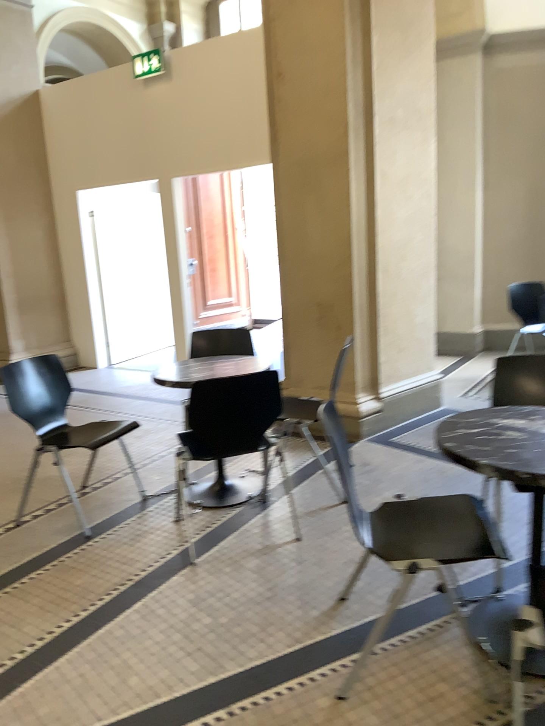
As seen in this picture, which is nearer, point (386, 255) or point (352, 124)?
point (352, 124)

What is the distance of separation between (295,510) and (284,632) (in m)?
0.96

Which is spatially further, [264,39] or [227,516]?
[264,39]

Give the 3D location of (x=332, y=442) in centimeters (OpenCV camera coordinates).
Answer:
(18, 25, 184)

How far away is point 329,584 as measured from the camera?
2400mm

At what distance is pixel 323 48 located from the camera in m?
3.77

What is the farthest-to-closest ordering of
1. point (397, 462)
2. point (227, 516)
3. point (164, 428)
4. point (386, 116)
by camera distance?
point (164, 428)
point (386, 116)
point (397, 462)
point (227, 516)

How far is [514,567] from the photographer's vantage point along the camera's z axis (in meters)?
2.44

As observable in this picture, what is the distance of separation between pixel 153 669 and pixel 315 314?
266 cm

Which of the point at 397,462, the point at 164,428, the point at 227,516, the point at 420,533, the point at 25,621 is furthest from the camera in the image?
the point at 164,428

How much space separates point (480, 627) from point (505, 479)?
684mm

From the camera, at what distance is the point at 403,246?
4242mm

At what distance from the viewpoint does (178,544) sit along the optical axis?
111 inches

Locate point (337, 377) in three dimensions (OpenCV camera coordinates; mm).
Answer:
(443, 113, 4176)

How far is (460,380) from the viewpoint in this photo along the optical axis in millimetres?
4988

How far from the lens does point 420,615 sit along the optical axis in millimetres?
2191

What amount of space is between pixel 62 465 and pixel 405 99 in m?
3.32

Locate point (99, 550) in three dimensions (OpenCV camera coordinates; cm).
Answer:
(-81, 88, 282)

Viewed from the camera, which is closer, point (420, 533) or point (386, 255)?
point (420, 533)

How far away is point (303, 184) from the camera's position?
13.3ft

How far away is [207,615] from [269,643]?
0.97 feet

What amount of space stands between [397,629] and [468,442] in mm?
752

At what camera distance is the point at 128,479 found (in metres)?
3.61
